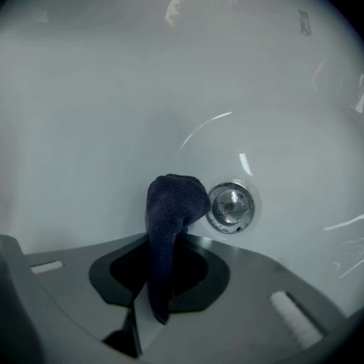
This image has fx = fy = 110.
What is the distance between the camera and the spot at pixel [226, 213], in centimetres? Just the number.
14
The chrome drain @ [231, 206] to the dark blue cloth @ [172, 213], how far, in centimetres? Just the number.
10
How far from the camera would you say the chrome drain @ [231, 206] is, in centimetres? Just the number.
15
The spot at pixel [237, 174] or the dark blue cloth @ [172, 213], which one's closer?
dark blue cloth @ [172, 213]
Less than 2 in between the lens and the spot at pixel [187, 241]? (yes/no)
no
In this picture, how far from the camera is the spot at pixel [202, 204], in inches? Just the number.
4
